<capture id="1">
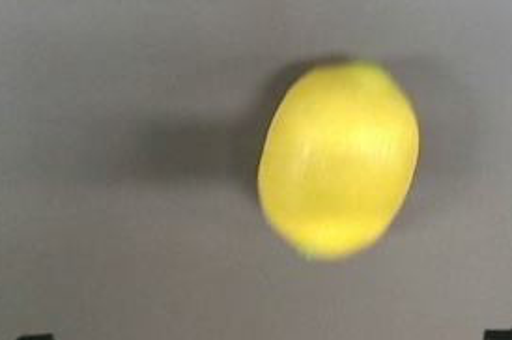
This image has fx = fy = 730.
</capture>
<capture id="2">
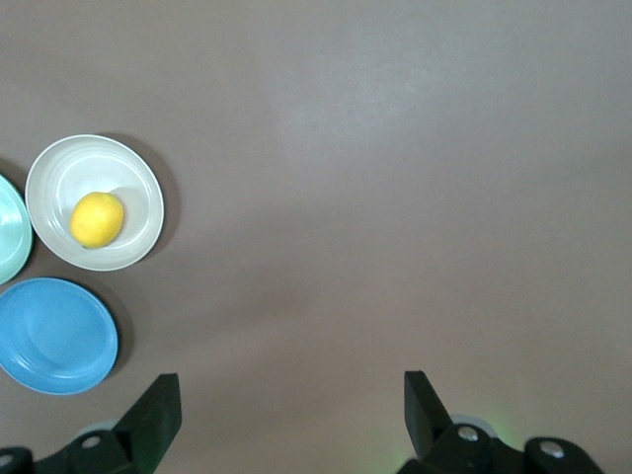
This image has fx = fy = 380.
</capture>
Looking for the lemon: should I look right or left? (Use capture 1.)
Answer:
right
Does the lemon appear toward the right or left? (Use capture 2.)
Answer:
left
